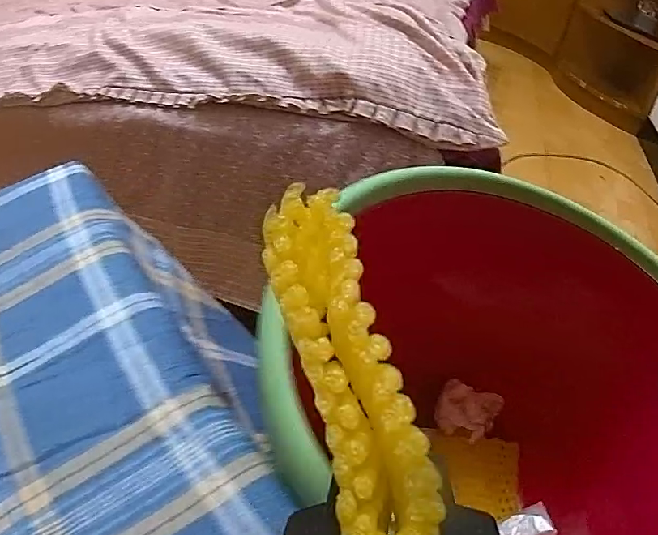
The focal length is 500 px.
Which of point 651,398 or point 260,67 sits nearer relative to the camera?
point 651,398

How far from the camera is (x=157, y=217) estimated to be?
70.3cm

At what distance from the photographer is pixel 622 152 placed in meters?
1.736

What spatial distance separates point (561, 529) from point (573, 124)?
6.280ft

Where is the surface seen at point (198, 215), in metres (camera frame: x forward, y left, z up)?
(0.685, 0.185, 0.076)

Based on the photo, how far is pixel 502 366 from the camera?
14.54 inches

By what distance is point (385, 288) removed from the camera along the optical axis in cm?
30.1

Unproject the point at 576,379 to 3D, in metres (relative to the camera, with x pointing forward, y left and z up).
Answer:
(0.324, -0.179, -0.079)

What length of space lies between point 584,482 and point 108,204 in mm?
386

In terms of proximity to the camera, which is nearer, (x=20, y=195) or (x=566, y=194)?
(x=20, y=195)

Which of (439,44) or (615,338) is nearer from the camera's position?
(615,338)

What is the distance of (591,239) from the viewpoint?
0.278 m

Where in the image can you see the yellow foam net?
(352, 389)

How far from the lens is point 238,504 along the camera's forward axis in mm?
163

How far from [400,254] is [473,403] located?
16.8 cm

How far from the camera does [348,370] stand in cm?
8.5

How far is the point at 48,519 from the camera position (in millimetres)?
151

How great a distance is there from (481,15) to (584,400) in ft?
5.586
